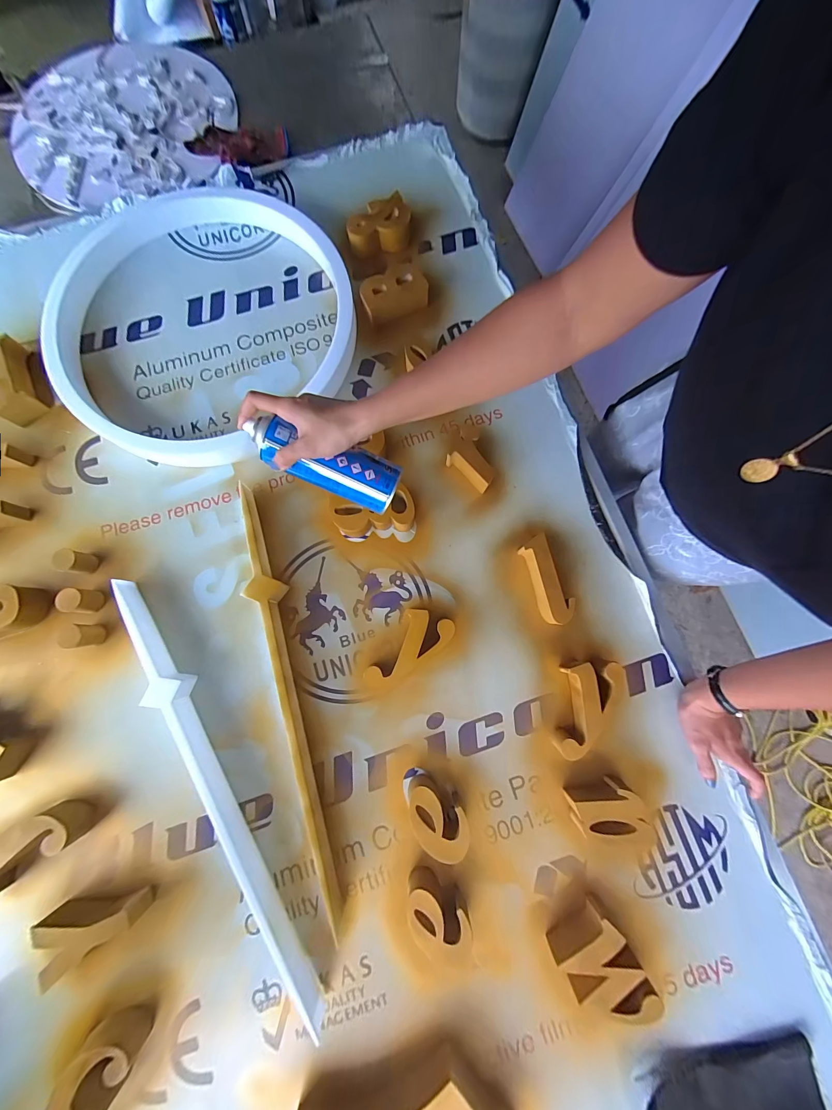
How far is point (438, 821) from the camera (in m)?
0.43
